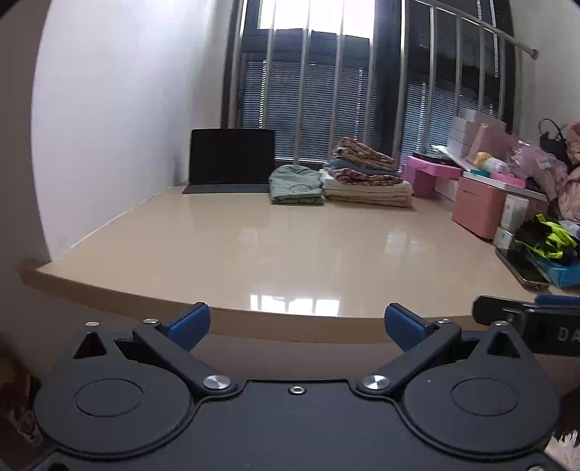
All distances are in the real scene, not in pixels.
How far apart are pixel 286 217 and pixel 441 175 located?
565mm

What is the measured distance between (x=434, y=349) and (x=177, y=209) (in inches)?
24.66

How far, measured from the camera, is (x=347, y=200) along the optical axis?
755 millimetres

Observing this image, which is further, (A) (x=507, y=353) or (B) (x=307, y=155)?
(B) (x=307, y=155)

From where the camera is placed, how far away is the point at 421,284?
0.371m

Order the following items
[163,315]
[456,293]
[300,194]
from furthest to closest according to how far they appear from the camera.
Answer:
[300,194]
[456,293]
[163,315]

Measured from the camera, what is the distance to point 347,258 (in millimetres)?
433

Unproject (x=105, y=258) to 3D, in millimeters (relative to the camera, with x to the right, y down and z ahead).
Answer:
(-312, 34, 361)

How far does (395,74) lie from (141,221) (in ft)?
3.428

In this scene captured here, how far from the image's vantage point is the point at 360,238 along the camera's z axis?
518 millimetres

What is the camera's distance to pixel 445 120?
3.133 ft

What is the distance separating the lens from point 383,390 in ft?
0.186

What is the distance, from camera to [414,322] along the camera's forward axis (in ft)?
0.343

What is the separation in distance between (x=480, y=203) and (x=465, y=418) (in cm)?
68.7

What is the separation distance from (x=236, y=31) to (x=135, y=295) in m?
1.089

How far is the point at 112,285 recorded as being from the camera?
301 mm

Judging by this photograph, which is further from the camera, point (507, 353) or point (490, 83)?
point (490, 83)

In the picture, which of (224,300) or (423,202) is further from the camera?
(423,202)

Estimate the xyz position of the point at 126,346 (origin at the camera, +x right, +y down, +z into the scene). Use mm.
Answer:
(-59, 38, 76)

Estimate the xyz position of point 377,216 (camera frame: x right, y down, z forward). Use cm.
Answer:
(19.8, -5.2, 65.2)

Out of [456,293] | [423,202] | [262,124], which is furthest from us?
[262,124]

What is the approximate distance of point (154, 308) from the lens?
0.296 meters

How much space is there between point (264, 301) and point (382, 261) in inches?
8.65
